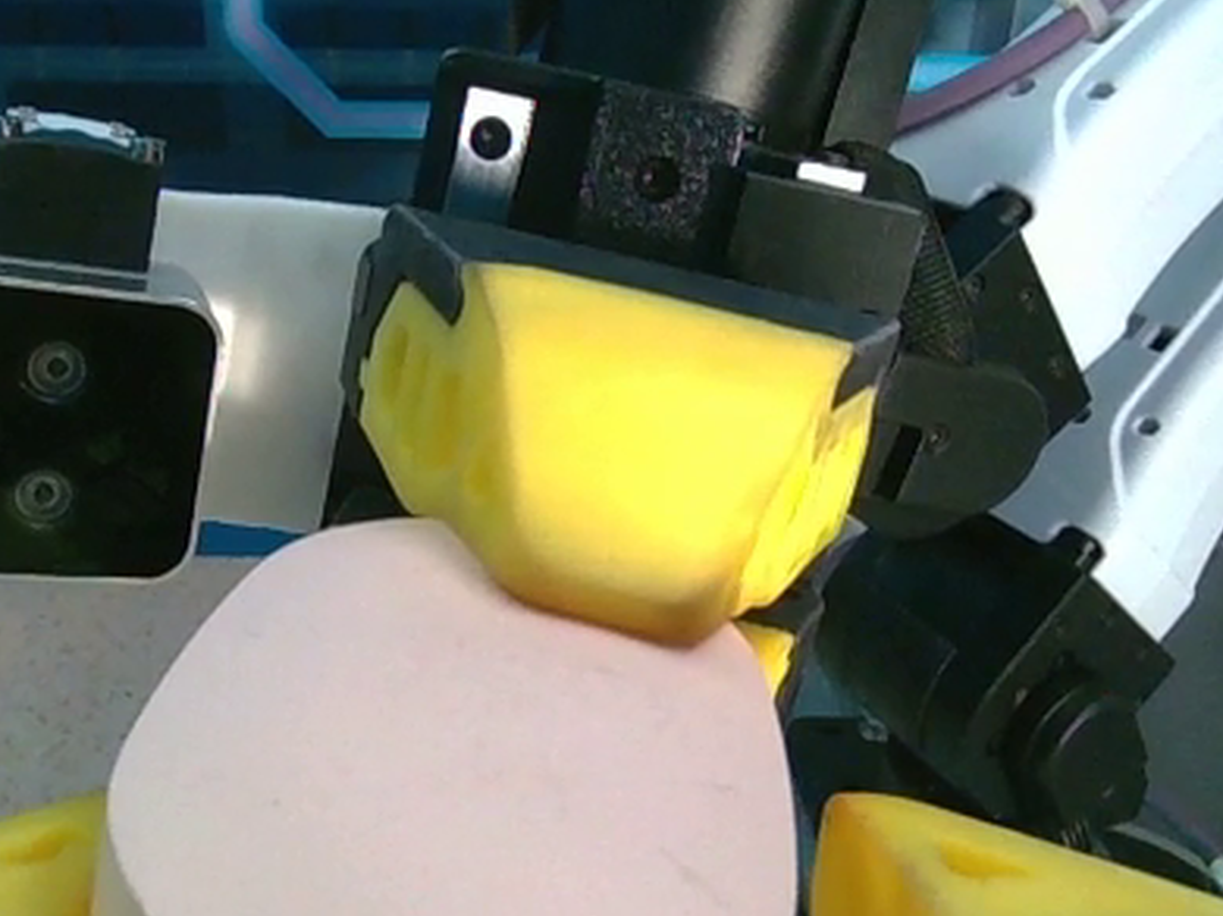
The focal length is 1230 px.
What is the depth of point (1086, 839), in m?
0.33
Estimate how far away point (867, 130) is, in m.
0.24
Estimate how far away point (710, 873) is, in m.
0.07
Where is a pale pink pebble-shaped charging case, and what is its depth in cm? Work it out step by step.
Position in the image: (443, 892)
Endpoints: (108, 843), (794, 843)
Size in the image = 794 - 108 = 686 px
Physical size ~ 3.8 cm
Distance from the camera = focal length * physical size / size in the image = 1230 * 3.8 / 686 = 6.8 cm
